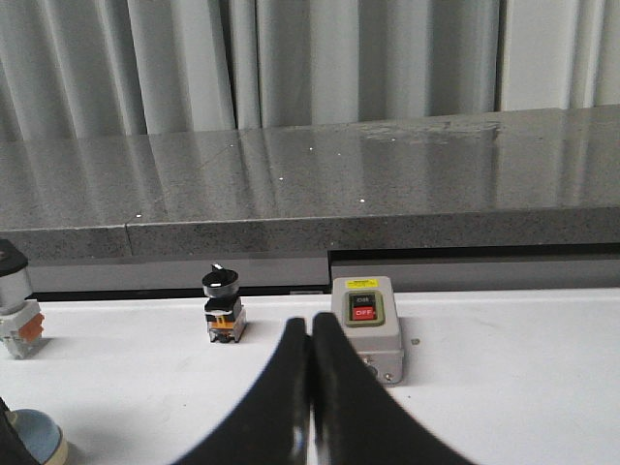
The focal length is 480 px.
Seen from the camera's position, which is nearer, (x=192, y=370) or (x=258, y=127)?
(x=192, y=370)

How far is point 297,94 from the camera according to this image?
45.37 inches

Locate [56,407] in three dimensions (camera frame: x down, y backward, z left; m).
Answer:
(0.157, -0.407, 0.211)

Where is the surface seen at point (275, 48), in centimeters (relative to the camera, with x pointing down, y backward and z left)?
(-38.7, -107.5, 7.0)

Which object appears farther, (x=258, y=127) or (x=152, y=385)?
(x=258, y=127)

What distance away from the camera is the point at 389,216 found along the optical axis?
0.500 metres

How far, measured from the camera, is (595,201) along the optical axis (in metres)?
0.491

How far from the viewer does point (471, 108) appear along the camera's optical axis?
3.634ft

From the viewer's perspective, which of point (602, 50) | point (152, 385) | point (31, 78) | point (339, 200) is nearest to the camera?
point (152, 385)

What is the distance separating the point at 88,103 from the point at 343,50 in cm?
63.7

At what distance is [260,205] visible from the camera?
22.24 inches

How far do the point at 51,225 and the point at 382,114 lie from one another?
32.45 inches

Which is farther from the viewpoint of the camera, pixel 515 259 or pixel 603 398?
pixel 515 259

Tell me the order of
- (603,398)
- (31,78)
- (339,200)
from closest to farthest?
(603,398), (339,200), (31,78)

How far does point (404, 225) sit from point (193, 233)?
0.230m

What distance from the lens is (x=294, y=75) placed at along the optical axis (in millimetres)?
1130

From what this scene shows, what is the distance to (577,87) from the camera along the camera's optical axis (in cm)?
103.6

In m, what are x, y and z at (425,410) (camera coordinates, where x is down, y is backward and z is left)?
(0.145, -0.369, -0.091)

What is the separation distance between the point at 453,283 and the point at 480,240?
63 millimetres

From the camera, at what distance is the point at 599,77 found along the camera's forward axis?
40.36 inches

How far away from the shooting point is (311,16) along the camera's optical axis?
1.088 metres

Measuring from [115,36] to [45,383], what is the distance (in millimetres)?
891

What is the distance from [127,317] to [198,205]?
150mm
